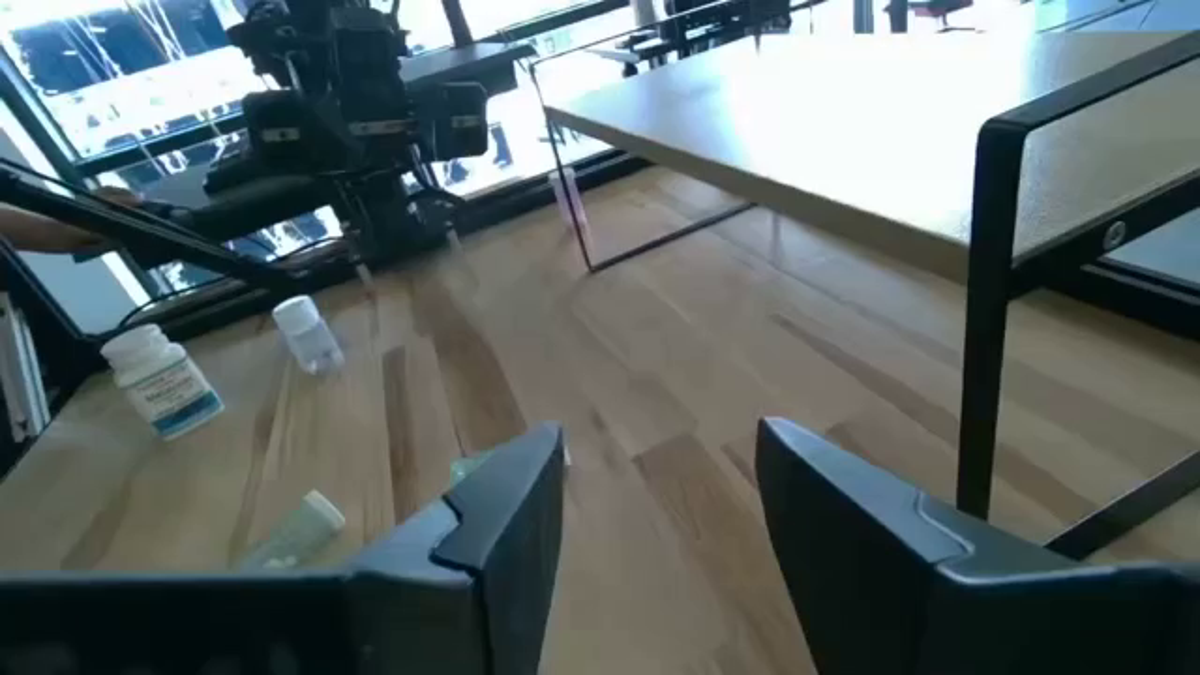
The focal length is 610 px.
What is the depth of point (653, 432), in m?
0.349
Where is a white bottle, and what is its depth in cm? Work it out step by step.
Location: (173, 396)
Edge pixels: (125, 331), (194, 427)
Size in pixels = √((194 − 125)² + (427 − 331)²) = 118 px
Actual size ≈ 8.8 cm
Depth = focal length × actual size ÷ size in pixels = 610 × 8.8 ÷ 118 = 45.5 cm
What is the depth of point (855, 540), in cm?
7.2
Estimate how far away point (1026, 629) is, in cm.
4.7
